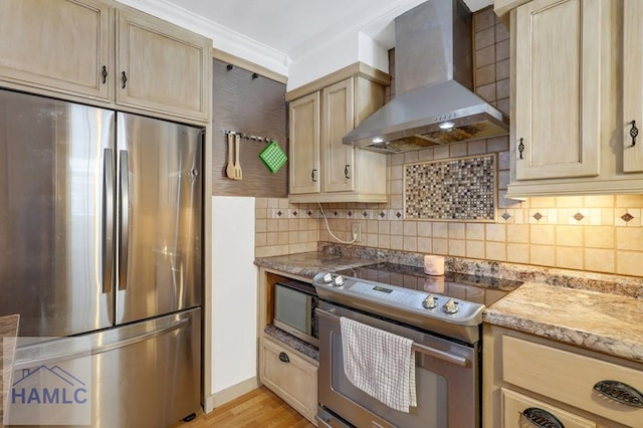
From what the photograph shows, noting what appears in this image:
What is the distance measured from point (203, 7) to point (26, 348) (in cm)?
195

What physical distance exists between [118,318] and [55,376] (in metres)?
0.32

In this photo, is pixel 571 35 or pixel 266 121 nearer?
pixel 571 35

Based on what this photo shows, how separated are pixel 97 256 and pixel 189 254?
1.50 ft

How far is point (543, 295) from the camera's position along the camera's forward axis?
1318 mm

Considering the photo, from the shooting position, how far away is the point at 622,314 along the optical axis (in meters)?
1.09

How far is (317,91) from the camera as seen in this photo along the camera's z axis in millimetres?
2211

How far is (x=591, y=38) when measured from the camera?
1130 mm

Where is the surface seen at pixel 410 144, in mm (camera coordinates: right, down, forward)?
(544, -427, 1907)

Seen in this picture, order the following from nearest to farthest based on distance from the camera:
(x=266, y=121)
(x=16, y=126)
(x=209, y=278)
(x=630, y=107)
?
1. (x=630, y=107)
2. (x=16, y=126)
3. (x=209, y=278)
4. (x=266, y=121)

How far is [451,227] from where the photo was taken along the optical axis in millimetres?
1884

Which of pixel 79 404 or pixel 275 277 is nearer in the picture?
pixel 79 404

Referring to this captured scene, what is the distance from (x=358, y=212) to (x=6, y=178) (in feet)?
6.44

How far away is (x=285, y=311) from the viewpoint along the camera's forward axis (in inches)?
83.7

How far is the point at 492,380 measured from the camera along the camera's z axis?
1.15m

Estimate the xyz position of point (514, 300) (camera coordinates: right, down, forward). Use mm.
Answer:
(774, 348, 1247)

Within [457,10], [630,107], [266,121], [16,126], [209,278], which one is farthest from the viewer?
[266,121]

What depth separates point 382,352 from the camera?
1.37 m

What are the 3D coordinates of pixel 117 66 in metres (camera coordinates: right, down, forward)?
(-1.04, -0.75, 1.59)

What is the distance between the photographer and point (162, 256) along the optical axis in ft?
5.75

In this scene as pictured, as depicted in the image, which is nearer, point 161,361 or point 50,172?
point 50,172

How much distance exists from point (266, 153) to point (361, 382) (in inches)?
63.7

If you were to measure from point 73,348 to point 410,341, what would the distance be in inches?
61.0
